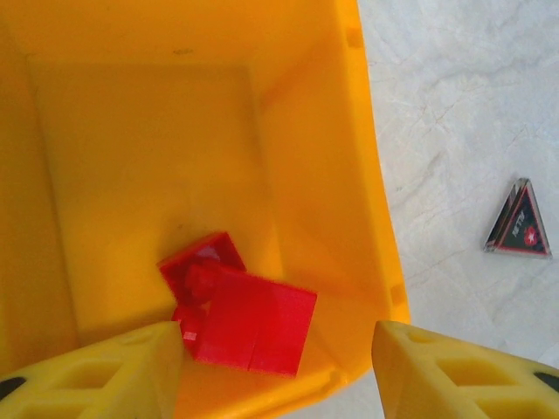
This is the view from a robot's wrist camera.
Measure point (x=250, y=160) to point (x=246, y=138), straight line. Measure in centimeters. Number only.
1.1
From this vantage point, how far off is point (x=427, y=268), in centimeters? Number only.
22.6
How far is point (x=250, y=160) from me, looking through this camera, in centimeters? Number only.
17.7
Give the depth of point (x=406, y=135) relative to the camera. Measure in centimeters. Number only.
22.3
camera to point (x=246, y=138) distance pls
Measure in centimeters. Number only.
17.6
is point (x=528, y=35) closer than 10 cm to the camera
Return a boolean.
false
